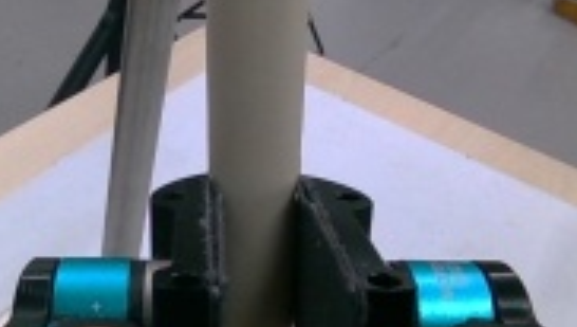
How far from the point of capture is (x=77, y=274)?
0.267 feet

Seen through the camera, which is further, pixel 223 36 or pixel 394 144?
pixel 394 144

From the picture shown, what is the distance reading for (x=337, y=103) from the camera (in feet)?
2.274

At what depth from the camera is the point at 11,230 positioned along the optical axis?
0.447m

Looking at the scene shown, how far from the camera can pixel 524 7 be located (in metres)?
3.027

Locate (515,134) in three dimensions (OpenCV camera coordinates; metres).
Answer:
(0.647, -0.079, 2.127)

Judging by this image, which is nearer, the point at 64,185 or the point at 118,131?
the point at 118,131

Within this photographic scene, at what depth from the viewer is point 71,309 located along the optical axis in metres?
0.079

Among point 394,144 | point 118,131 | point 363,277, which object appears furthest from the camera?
point 394,144

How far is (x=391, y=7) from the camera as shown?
2.715 metres

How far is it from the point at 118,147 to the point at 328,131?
1.270ft

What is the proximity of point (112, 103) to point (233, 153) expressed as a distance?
536 mm

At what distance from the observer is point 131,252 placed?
1.012 ft

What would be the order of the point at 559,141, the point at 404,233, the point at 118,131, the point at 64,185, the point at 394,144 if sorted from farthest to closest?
1. the point at 559,141
2. the point at 394,144
3. the point at 404,233
4. the point at 64,185
5. the point at 118,131

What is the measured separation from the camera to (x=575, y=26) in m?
2.967

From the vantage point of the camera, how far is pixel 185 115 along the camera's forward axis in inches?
24.11

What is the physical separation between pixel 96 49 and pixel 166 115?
39.50 inches

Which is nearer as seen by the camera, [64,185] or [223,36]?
[223,36]

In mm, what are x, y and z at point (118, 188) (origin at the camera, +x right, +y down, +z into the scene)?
(-72, 11, 286)

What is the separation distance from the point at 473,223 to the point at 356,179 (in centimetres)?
10.0

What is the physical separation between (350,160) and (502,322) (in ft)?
1.754

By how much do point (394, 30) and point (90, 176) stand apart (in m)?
2.143

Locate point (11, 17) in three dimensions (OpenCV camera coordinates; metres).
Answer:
(-0.816, -0.431, 1.954)
